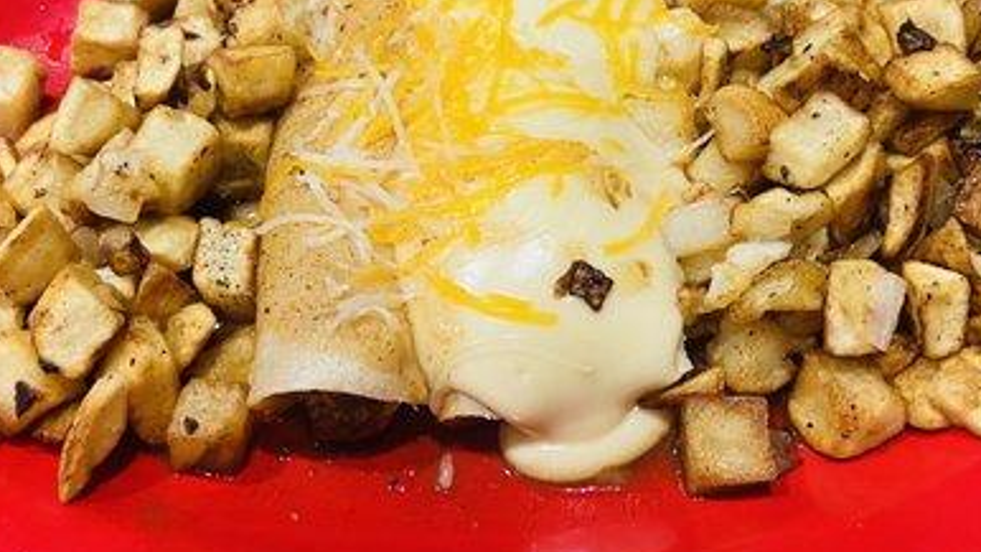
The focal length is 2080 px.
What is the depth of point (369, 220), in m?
0.447
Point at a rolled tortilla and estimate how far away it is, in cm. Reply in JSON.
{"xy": [301, 204], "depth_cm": 45.4}
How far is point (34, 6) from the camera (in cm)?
53.2
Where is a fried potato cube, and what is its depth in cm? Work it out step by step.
Position in the image: (92, 433)
Edge pixels: (62, 502), (118, 377)
Size in pixels = √((118 − 62)² + (502 − 377)²) = 137 px
Actual size ≈ 2.8 cm
Depth = focal length × actual size ÷ size in pixels = 2080 × 2.8 ÷ 137 = 42.5 cm
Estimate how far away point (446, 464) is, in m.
0.450
